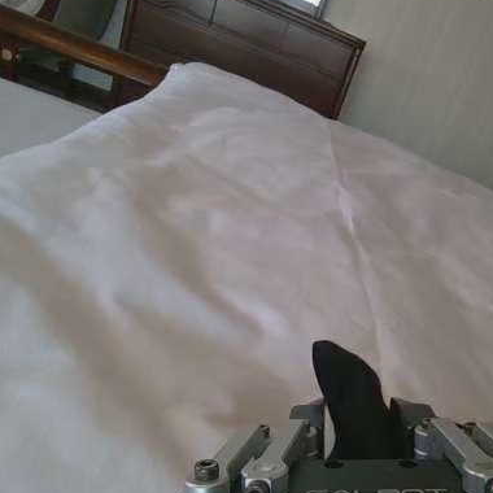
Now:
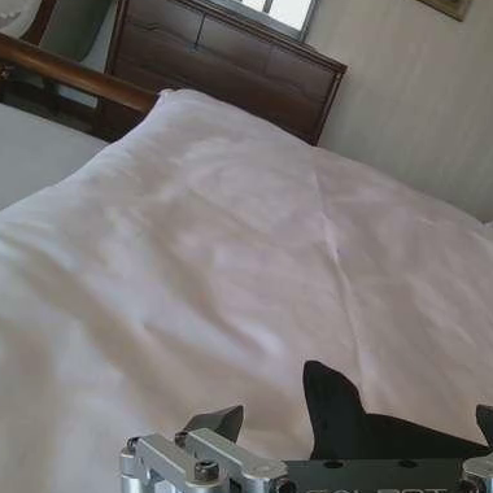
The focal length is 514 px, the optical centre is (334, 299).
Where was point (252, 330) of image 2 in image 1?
[248, 305]
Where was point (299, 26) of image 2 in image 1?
[316, 2]
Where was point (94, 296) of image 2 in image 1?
[55, 263]
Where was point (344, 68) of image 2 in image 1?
[363, 43]
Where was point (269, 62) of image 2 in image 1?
[285, 40]
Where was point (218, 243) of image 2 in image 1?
[216, 209]
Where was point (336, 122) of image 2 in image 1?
[355, 102]
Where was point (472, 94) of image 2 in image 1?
out of view
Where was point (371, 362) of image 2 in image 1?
[391, 344]
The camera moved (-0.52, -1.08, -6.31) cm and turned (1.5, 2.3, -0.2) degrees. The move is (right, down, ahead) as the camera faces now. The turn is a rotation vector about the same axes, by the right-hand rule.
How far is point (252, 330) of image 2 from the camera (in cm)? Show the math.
Same point in image 1: (248, 305)
Lens distortion: small
Corrected for the turn = (248, 305) rotated by (-1.5, -2.3, 0.2) degrees = (227, 318)
Shift in x = 227 - 252 = -25 px
Pixels from centre = 227 - 334 = -107 px
Depth = (focal length * move right - pixels from centre * move ahead) / shift = (514 * (-0.52) - (-107) * (-6.31)) / (-25) = (-267.28 - 675.17) / (-25) = -942.45 / (-25) = 37.7 cm
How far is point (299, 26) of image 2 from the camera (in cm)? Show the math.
Same point in image 1: (316, 2)
Lens distortion: small
Corrected for the turn = (316, 2) rotated by (-1.5, -2.3, 0.2) degrees = (297, 19)
Shift in y = 19 - 26 = -7 px, too small to triangulate
Depth ~ 298.7 cm
